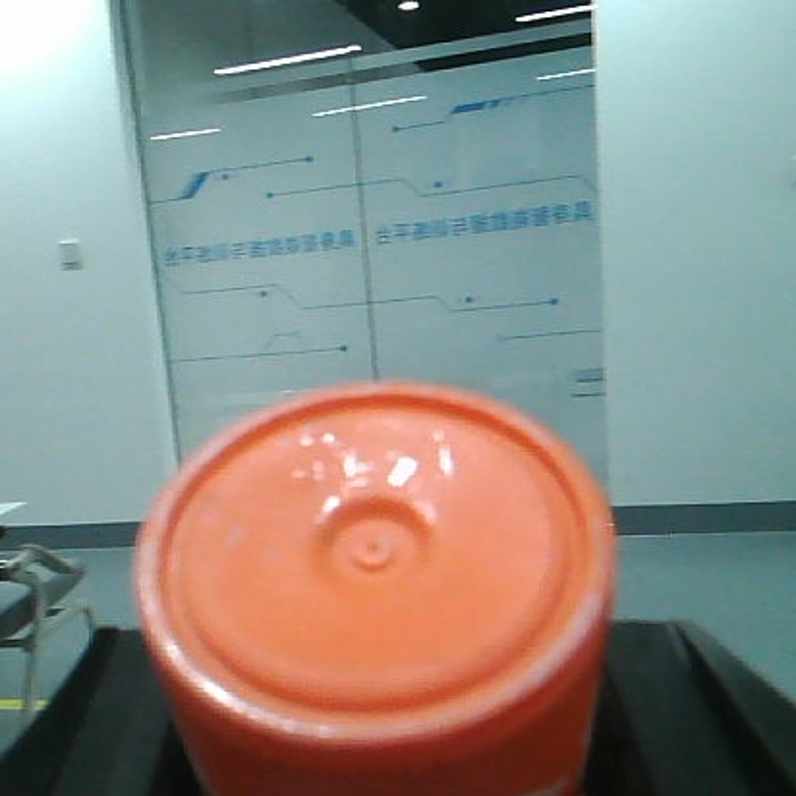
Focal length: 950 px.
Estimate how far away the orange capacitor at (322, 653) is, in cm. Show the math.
True span ≈ 3.9 cm
Opposite edges: (149, 653), (603, 653)
Span in pixels = 603 − 149 = 454 px
Distance from the camera = focal length × true span ÷ span in pixels = 950 × 3.9 ÷ 454 = 8.2 cm
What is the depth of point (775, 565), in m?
2.955
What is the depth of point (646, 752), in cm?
8.7
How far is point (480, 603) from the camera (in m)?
0.083
